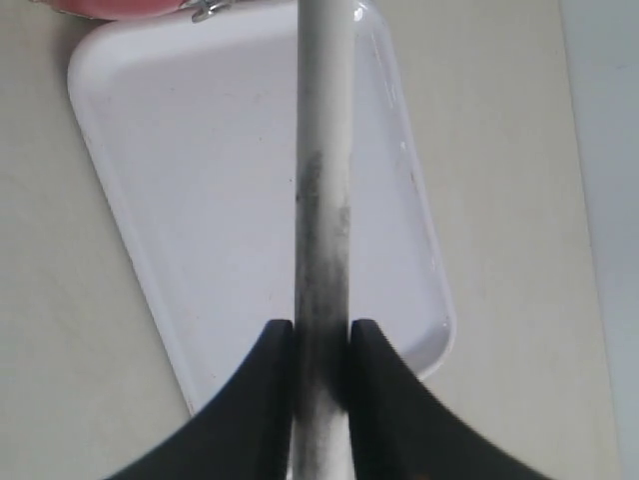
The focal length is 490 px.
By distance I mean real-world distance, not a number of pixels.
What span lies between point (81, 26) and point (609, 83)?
37.1cm

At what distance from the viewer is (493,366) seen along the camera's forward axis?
407mm

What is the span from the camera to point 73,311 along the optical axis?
0.24m

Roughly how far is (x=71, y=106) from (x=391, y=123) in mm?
199

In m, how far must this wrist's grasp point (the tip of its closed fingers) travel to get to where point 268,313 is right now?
0.18

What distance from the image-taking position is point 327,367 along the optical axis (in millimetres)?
107

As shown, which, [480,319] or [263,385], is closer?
[263,385]

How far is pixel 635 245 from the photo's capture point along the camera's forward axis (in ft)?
1.35

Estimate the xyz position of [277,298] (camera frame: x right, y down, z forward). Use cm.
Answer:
(-2.5, 4.7, 29.8)

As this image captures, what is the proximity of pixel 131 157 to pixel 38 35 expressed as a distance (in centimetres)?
6.7

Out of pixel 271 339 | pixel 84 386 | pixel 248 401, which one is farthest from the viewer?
pixel 84 386

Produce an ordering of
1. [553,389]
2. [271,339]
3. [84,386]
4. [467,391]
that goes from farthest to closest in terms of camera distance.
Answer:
[553,389]
[467,391]
[84,386]
[271,339]

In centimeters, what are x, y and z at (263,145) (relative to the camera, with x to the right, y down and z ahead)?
(-3.2, -4.4, 29.0)

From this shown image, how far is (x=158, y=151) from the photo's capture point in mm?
259

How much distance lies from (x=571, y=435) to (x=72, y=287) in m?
0.46

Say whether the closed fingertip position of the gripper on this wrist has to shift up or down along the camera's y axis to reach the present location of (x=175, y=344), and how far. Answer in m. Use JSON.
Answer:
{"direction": "down", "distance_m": 0.033}

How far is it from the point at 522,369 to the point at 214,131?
331 millimetres

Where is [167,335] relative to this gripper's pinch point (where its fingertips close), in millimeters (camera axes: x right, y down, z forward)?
(-82, 28, 144)

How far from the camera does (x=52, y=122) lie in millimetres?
234

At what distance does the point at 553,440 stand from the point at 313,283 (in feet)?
1.47

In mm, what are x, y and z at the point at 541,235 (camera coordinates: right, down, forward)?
(198, 13, 437)

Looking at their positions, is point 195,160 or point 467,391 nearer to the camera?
point 195,160

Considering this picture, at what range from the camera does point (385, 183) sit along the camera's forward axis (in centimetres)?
34.0

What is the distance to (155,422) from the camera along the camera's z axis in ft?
0.86

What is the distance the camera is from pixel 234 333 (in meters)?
0.28

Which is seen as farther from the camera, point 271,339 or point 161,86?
point 161,86

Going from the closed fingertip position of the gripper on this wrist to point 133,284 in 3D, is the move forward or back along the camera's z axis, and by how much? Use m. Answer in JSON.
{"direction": "forward", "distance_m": 0.134}
